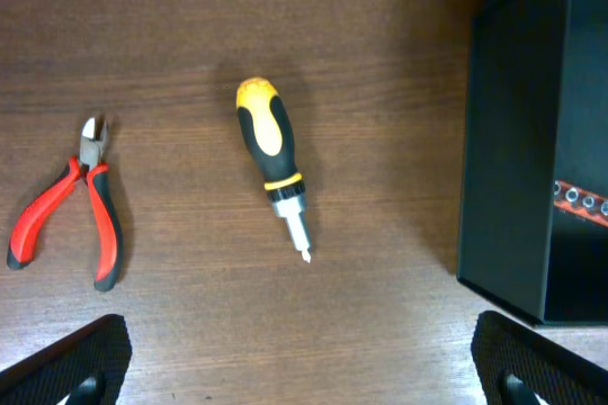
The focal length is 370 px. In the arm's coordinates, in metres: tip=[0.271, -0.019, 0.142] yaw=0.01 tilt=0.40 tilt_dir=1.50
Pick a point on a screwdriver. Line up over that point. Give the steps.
Screwdriver: pixel (264, 119)
Going straight down, the gripper lands at: (295, 243)
Offset right in the image ≈ -0.019 m
Offset up in the image ≈ 0.075 m
Image right, in the arm's axes = (cos(yaw), sin(yaw)) = (cos(0.01), sin(0.01)) = (1.000, 0.010)
Image up, in the arm's axes = (-sin(yaw), cos(yaw)) = (-0.010, 1.000)
Move = offset right · image right + offset up · image up = -0.019 · (1.000, 0.010) + 0.075 · (-0.010, 1.000) = (-0.020, 0.075) m
Target = tip + move = (0.271, -0.019) + (-0.020, 0.075) = (0.251, 0.056) m
Distance to move = √((-0.020)² + 0.075²) = 0.078 m
Lined up before moving (within 0.02 m)? 0.078 ≥ 0.02, so no
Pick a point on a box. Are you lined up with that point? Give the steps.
Box: pixel (577, 141)
Going straight down, the gripper lands at: (295, 243)
Offset right in the image ≈ 0.196 m
Offset up in the image ≈ 0.070 m
Image right, in the arm's axes = (cos(yaw), sin(yaw)) = (cos(0.01), sin(0.01)) = (1.000, 0.010)
Image up, in the arm's axes = (-sin(yaw), cos(yaw)) = (-0.010, 1.000)
Move = offset right · image right + offset up · image up = 0.196 · (1.000, 0.010) + 0.070 · (-0.010, 1.000) = (0.195, 0.072) m
Target = tip + move = (0.271, -0.019) + (0.195, 0.072) = (0.466, 0.053) m
Distance to move = √(0.195² + 0.072²) = 0.208 m
Lined up (within 0.02 m)? 0.208 ≥ 0.02, so no
